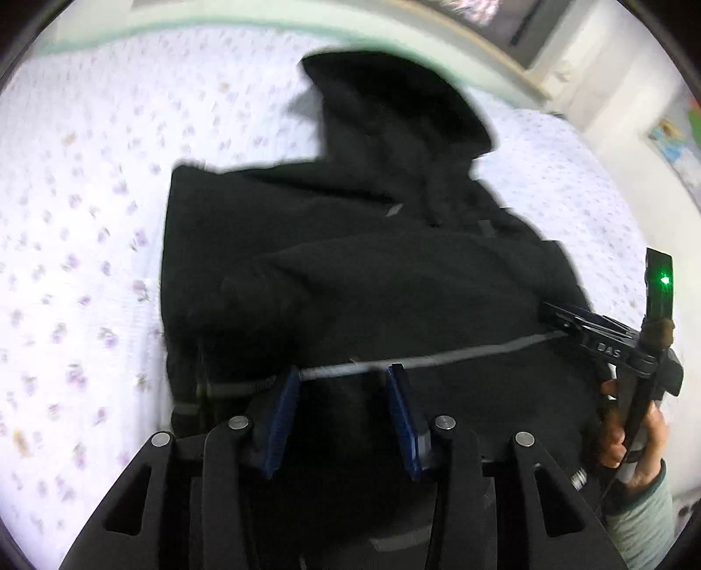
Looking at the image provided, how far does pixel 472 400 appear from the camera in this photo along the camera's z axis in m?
0.137

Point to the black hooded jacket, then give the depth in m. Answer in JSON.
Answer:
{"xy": [373, 272], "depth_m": 0.145}

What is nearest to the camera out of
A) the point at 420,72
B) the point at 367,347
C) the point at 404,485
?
the point at 404,485

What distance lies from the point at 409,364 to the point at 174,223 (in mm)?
159

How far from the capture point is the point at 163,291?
120 mm

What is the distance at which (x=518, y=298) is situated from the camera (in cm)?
17.8

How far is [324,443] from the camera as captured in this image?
10.9 centimetres

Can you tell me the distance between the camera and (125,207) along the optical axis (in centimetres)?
14.5

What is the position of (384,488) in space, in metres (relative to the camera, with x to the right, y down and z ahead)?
(0.016, 0.083, 0.097)

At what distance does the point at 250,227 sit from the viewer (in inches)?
6.12

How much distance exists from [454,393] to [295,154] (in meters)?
0.239

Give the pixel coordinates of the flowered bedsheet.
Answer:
(79,219)

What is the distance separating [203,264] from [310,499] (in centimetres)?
12.9

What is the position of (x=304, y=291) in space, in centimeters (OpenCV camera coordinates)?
(-2.1, -0.3, 13.5)

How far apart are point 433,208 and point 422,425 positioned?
195mm

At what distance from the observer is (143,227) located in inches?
5.83

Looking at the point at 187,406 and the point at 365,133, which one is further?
the point at 365,133

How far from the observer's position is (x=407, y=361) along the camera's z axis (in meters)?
0.141

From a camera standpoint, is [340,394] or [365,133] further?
[365,133]
